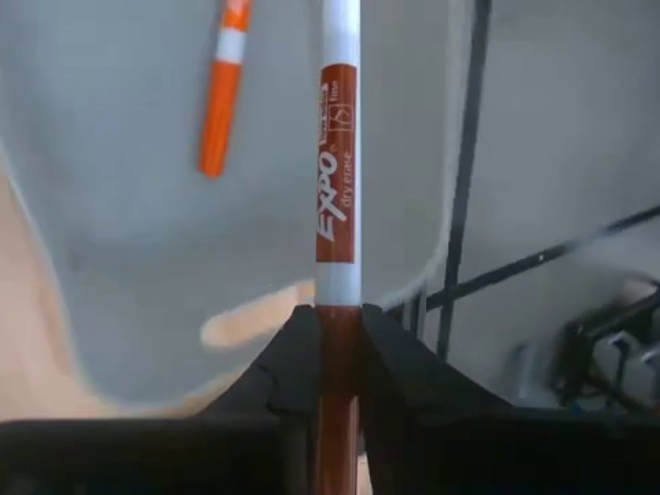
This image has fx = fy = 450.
d_depth(the orange marker seen at [222, 96], the red label seen at [334, 206])	0.3 feet
